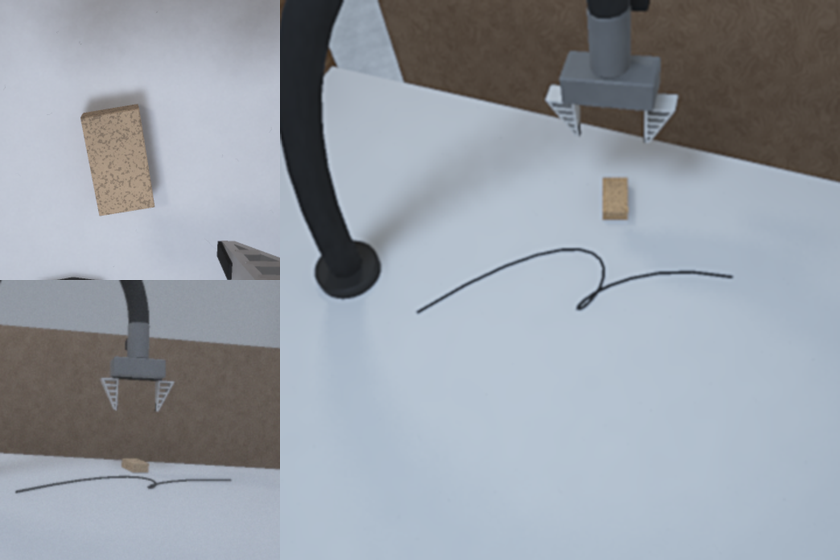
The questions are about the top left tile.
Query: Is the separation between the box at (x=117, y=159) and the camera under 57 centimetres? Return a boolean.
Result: True
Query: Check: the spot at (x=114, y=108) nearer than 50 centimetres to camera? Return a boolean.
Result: True
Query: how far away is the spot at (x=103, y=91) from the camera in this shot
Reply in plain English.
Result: It's roughly 27.0 centimetres from the lens.
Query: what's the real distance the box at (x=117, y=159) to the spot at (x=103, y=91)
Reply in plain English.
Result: Straight line: 4.7 centimetres.
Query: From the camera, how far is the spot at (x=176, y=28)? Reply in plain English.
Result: 26.3 centimetres, roughly.
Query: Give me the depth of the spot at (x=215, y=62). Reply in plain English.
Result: About 26.9 centimetres.
